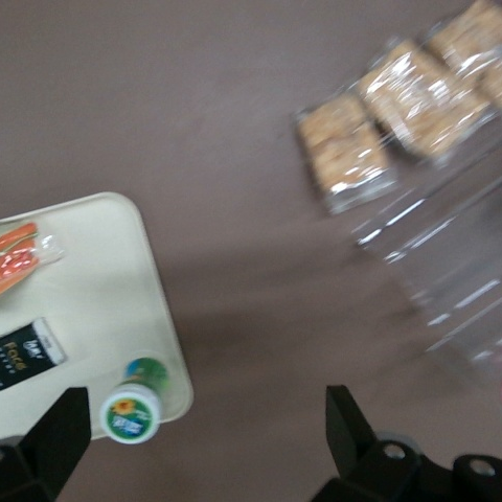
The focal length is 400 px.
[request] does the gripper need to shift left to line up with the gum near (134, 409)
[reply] yep
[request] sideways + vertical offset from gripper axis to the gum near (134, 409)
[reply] Move the gripper 8.8 centimetres to the left and 12.4 centimetres down.
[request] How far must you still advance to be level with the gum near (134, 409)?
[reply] 21.1 centimetres along the approach axis.
